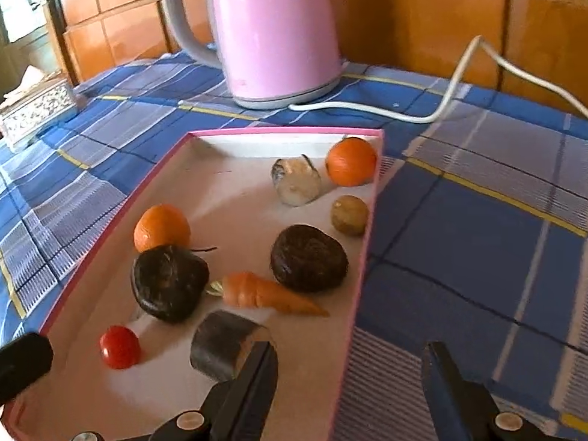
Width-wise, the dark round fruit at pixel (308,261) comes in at 4.5 centimeters.
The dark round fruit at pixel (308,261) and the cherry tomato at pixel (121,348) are 11.7 centimeters apart.
